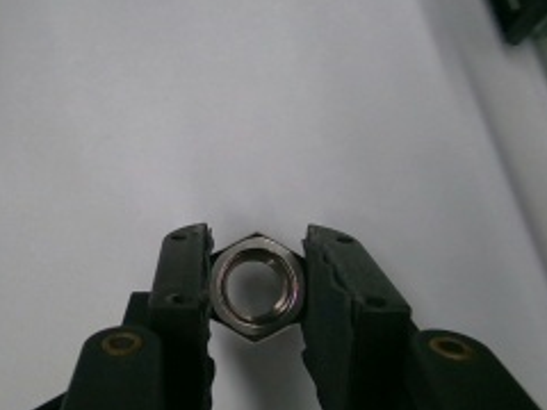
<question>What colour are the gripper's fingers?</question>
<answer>The gripper's fingers are black.</answer>
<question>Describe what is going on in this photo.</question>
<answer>A two-fingered gripper is holding a metal hex nut between its jaws, with the nut's hole facing the camera. Behind it is a plain, pale surface, and part of a dark object shows in the top right corner.</answer>
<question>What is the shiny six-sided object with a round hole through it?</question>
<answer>It is a metal hex nut.</answer>
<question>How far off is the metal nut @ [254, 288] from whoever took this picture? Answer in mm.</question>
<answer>About 104 millimeters</answer>
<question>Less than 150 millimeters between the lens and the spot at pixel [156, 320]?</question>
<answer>Yes</answer>
